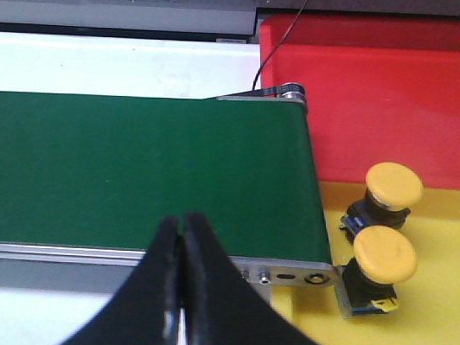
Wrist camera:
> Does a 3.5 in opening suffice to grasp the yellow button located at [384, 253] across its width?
Yep.
